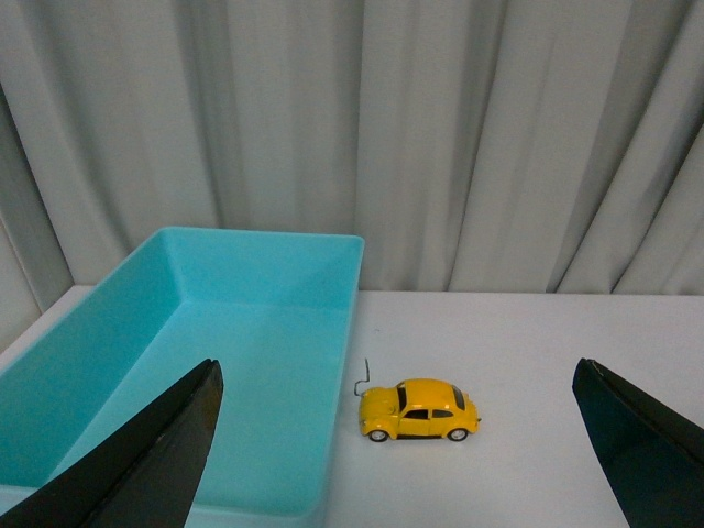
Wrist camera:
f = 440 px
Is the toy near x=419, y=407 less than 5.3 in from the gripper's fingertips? No.
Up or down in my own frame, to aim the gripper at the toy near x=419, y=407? Down.
